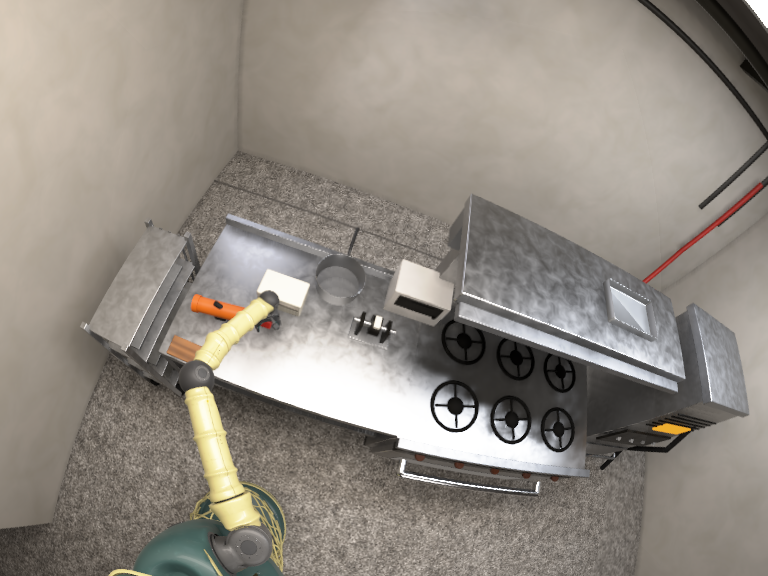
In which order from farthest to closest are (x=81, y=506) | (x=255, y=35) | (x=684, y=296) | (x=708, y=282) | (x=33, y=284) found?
(x=684, y=296) > (x=708, y=282) > (x=255, y=35) > (x=81, y=506) > (x=33, y=284)

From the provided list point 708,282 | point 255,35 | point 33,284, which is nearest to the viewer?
point 33,284

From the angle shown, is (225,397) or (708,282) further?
(708,282)

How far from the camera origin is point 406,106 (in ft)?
8.369

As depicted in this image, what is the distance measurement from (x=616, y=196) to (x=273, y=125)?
3.244 metres

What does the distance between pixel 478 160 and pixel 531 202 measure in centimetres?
68.0

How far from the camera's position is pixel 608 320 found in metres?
1.334

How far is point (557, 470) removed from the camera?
1.645 m

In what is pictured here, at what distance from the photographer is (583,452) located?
1.790 m

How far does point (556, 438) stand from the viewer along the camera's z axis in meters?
1.791

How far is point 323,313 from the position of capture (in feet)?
5.834

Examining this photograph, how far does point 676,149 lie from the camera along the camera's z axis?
207.3cm

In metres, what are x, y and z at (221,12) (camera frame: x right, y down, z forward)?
(-1.140, -1.933, 1.759)

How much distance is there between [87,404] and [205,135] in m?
2.287

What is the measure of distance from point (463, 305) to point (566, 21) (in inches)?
82.30

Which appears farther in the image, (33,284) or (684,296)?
(684,296)

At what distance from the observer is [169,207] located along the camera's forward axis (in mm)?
2363

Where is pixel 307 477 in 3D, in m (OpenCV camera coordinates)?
(-0.511, 1.265, 2.088)

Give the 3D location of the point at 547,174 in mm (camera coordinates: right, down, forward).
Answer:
(1425, -989, 2744)

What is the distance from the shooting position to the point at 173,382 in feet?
6.328

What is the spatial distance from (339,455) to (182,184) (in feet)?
7.822

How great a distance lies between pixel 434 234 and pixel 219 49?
2.559 meters

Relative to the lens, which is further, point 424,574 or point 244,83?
point 244,83
